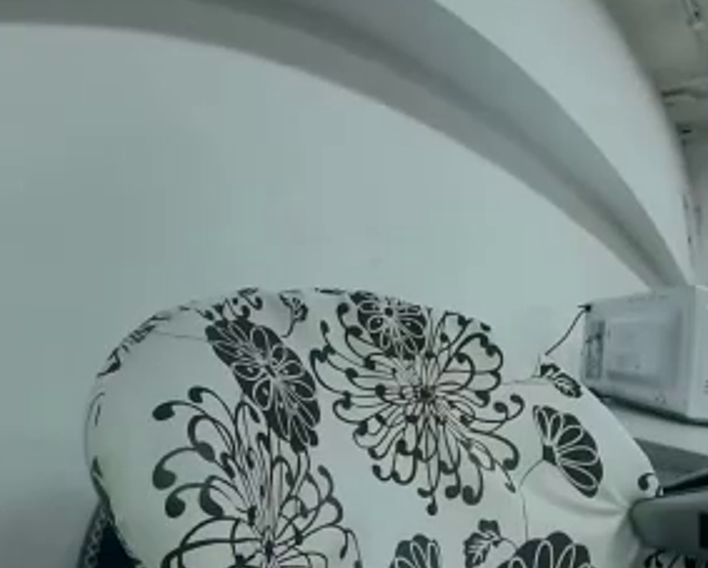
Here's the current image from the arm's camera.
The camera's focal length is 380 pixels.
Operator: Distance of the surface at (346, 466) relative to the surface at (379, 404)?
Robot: That's roughly 2.0 inches.
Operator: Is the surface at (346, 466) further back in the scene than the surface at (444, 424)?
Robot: No.
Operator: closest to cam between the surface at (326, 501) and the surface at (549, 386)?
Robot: Looks like the surface at (326, 501).
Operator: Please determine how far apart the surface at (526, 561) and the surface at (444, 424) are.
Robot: About 3.4 inches.
